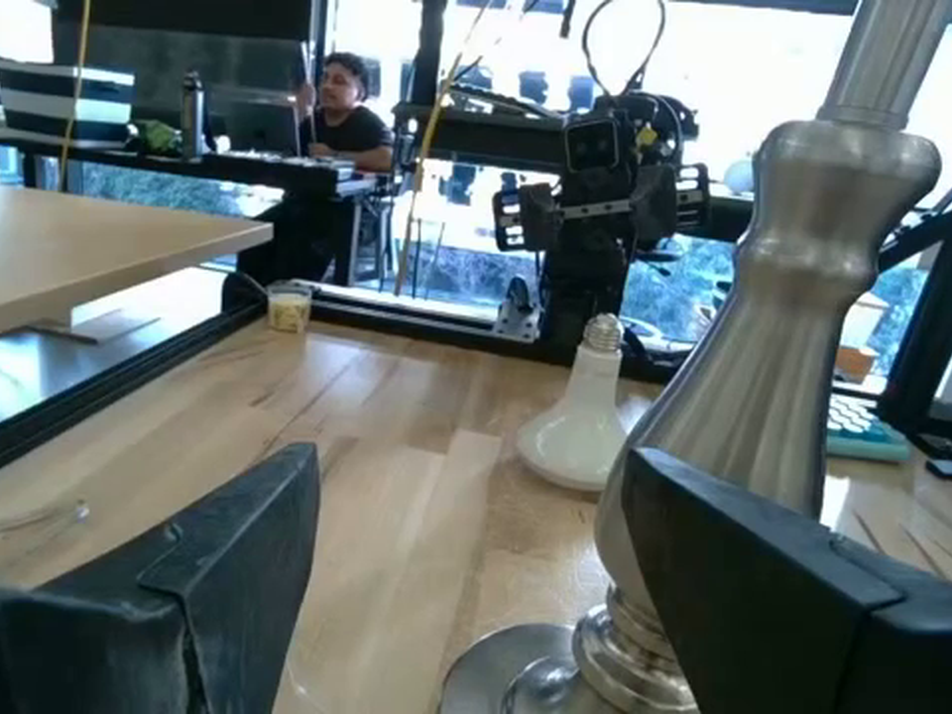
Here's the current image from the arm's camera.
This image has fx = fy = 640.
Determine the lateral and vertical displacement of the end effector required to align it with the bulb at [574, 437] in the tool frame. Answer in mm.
Go 125 mm right and 166 mm down.
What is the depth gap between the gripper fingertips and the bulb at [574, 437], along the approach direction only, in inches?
Roughly 13.7 in ahead of the tips.
